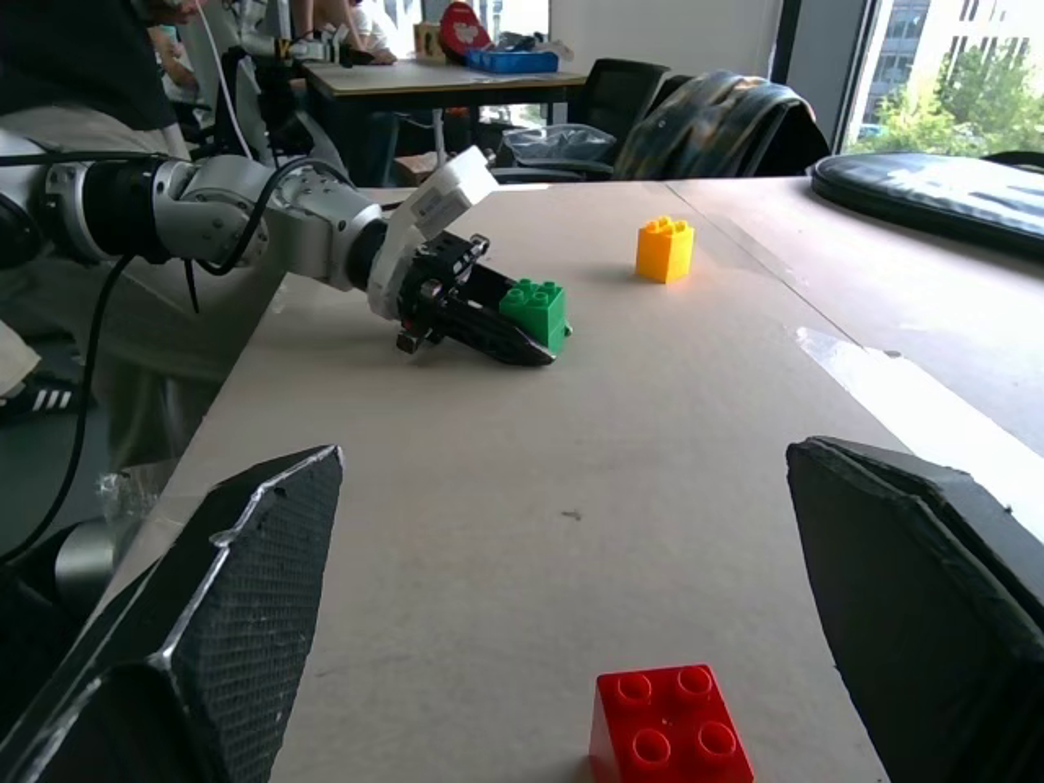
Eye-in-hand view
- Please state how far the yellow cube at (x=664, y=240) has to travel left/right, up/down and forward/back, in directions relative to the camera, to get to the red studded plastic brick at (x=661, y=729).
- 7.8 cm to the left, 19.5 cm down, 32.1 cm back
- I'm curious, is the yellow cube at (x=664, y=240) narrower than 2 cm? Write 1 for yes and 0 for no.
- 0
